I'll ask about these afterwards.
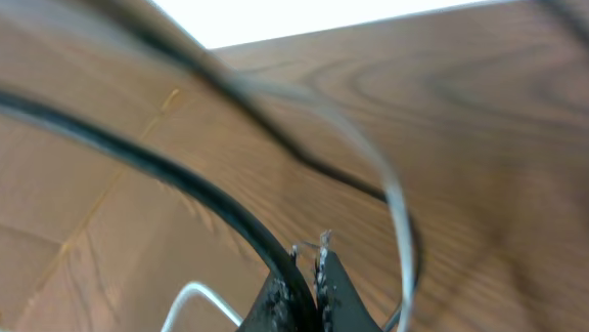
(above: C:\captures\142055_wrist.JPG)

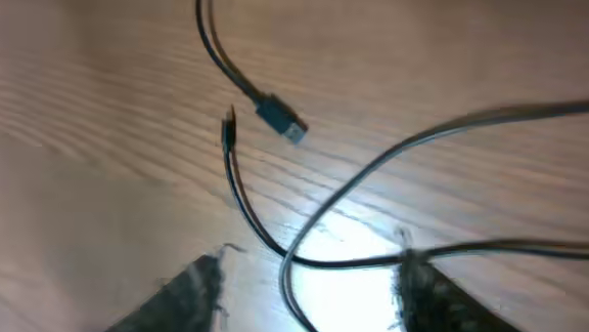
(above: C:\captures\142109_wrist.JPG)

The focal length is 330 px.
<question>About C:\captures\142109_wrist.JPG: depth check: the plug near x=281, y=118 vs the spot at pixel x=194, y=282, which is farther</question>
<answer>the plug near x=281, y=118</answer>
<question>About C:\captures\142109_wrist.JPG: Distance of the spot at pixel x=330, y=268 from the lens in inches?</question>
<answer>approximately 10.7 inches</answer>
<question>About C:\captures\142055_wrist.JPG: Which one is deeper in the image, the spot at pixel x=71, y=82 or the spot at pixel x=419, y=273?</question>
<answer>the spot at pixel x=71, y=82</answer>
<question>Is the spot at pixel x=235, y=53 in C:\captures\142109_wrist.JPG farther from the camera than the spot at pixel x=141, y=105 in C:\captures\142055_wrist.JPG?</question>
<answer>no</answer>
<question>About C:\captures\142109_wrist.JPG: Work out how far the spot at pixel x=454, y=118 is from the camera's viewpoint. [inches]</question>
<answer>approximately 8.6 inches</answer>
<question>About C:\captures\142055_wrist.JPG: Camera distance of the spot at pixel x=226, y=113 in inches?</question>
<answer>approximately 24.0 inches</answer>
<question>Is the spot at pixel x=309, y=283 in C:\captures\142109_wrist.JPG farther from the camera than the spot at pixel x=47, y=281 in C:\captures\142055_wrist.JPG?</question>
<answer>no</answer>
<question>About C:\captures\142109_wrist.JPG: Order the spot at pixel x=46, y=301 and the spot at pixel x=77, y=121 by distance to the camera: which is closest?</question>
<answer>the spot at pixel x=77, y=121</answer>
